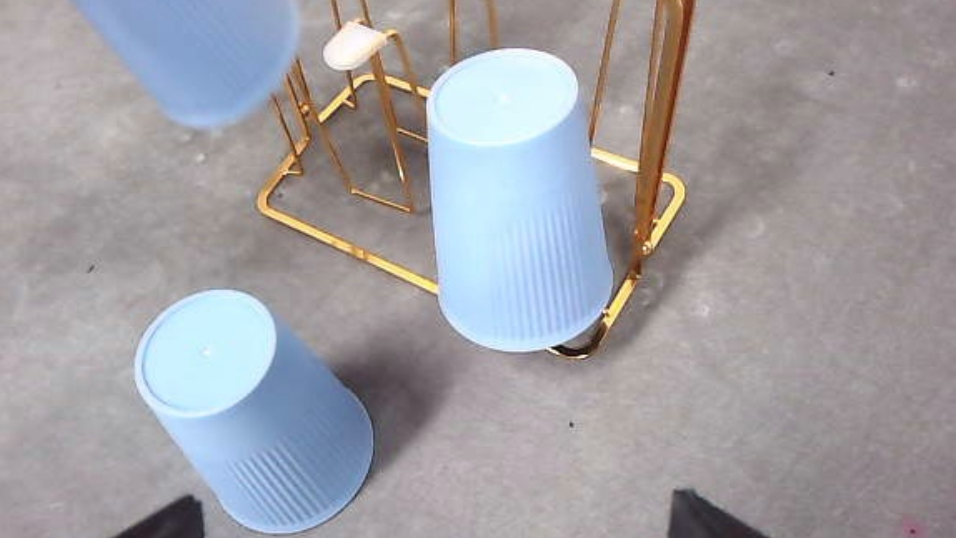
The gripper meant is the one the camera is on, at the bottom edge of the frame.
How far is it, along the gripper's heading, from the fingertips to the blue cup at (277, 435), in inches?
6.3
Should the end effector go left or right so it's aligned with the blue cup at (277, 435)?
left
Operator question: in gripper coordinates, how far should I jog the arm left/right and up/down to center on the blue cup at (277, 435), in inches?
left 2.5 and down 2.9
